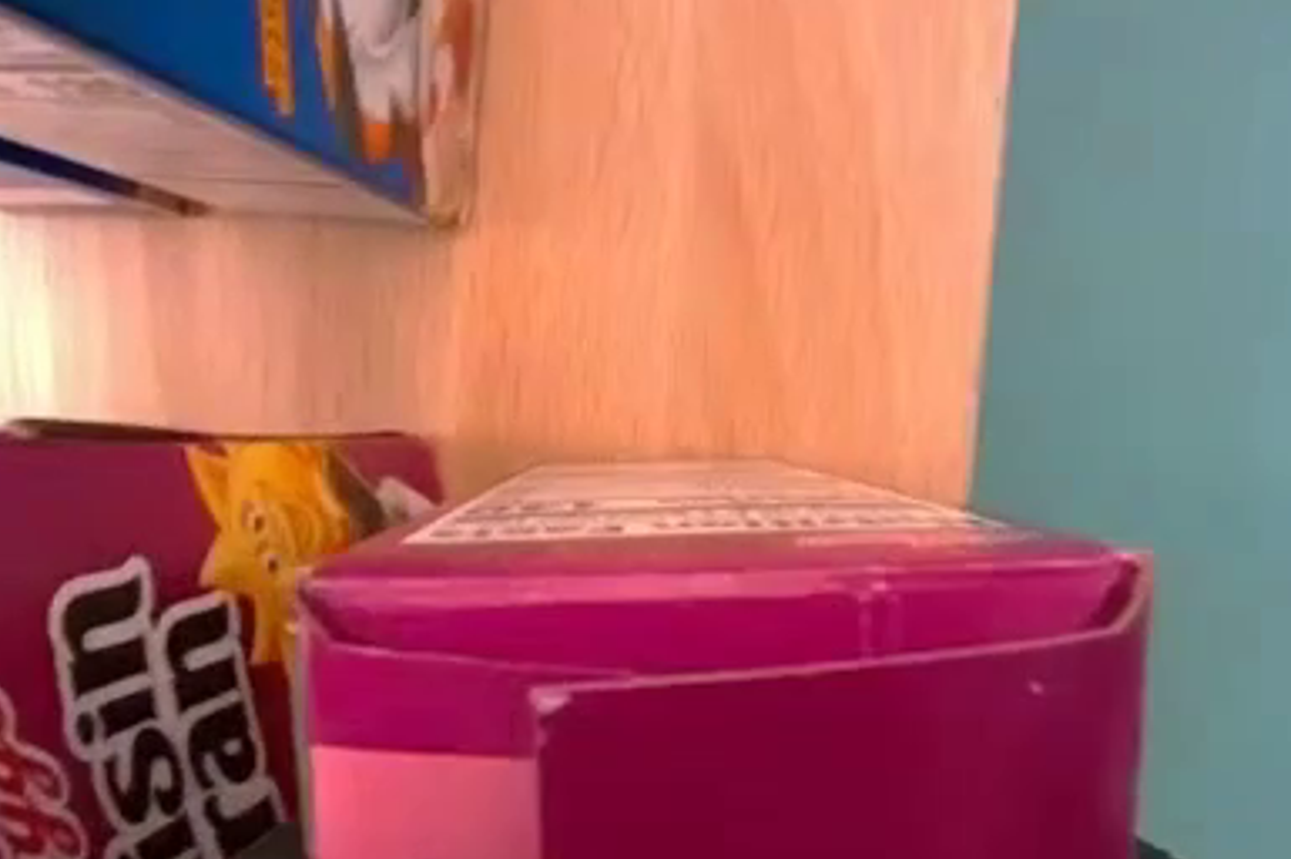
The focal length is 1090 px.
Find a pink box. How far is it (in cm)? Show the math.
Position in the image: (732, 840)
Endpoints: (306, 817), (1135, 817)
Size in the image = 1135 - 306 = 829 px
Actual size: about 4.2 cm
Depth = focal length * actual size / size in the image = 1090 * 4.2 / 829 = 5.5 cm
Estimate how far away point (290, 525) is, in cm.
12.4
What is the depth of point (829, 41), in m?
0.155
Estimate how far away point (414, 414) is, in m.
0.179
